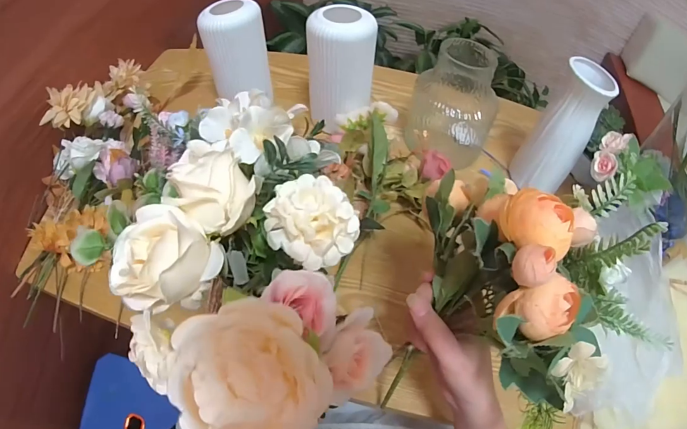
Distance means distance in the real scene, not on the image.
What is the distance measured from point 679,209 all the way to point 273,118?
76.8 centimetres

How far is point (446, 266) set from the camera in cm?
31.1

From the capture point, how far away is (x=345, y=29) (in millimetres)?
485

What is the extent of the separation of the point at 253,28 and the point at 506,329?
1.684ft

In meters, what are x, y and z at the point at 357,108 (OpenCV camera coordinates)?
(0.022, -0.162, 0.576)

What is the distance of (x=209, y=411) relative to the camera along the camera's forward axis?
0.117 m

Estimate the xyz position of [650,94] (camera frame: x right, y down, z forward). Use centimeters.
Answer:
(135.1, -60.6, 126.7)

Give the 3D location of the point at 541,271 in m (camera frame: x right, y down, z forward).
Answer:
(0.105, 0.027, 0.185)

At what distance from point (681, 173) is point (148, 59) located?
44.29 inches

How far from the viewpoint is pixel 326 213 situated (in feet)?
0.550

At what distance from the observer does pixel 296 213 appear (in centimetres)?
16.6

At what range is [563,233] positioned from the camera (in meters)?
0.200

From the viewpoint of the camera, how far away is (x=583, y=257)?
21.2 cm

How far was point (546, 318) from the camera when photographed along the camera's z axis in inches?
7.50

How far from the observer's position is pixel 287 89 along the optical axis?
701 mm
